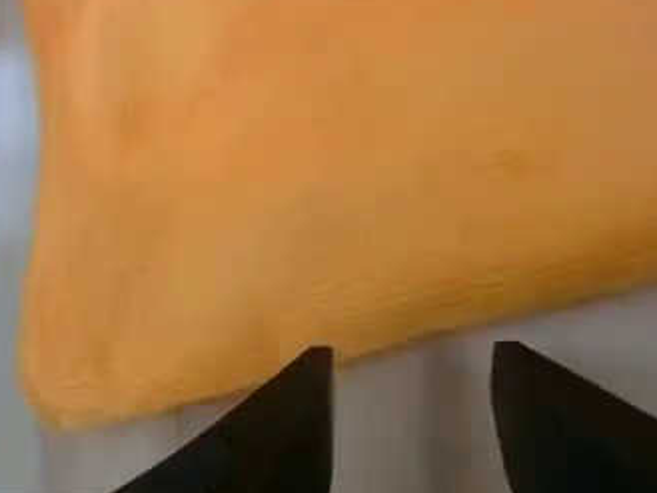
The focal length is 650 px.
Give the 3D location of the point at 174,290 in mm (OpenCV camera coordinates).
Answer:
(-37, 11, 156)

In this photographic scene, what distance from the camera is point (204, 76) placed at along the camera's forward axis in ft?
0.533

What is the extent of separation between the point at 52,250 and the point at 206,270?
0.063m

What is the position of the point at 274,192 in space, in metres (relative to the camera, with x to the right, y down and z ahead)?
(-0.012, -0.012, 0.145)

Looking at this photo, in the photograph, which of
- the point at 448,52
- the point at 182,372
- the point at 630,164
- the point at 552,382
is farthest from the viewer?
the point at 182,372

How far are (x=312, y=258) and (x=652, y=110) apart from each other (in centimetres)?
7.0

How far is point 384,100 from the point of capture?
134 millimetres

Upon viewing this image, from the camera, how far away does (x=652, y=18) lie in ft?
0.363

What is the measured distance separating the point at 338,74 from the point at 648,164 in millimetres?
67

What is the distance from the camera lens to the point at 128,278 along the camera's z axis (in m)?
0.166

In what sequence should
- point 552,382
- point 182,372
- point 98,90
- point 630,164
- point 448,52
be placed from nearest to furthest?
1. point 552,382
2. point 630,164
3. point 448,52
4. point 182,372
5. point 98,90

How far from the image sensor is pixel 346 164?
0.448 ft

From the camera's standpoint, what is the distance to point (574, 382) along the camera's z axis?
86mm

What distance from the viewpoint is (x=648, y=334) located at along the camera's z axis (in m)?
0.108

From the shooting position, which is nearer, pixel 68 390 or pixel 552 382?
pixel 552 382

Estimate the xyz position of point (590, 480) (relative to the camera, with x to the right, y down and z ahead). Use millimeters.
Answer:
(29, 26, 69)

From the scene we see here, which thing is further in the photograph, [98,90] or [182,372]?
[98,90]

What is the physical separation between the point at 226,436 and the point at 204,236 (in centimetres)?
8.7

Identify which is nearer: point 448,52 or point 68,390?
point 448,52

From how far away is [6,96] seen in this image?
0.224 m

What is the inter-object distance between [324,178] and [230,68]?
41 millimetres

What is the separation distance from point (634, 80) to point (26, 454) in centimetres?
18.4

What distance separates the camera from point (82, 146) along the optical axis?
0.186 meters
